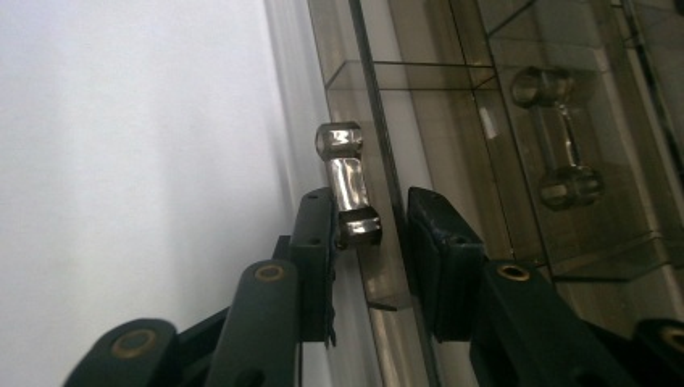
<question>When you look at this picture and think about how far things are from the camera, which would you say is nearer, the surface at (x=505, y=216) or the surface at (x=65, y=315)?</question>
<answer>surface at (x=65, y=315)</answer>
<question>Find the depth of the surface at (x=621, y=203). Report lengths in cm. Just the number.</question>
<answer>7.4</answer>
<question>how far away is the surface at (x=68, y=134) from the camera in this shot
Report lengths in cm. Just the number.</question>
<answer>9.0</answer>
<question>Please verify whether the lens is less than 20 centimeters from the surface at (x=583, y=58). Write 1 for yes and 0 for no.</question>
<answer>1</answer>
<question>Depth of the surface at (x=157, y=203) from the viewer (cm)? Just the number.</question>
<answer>9.5</answer>
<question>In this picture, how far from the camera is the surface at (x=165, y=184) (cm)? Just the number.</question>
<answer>9.7</answer>
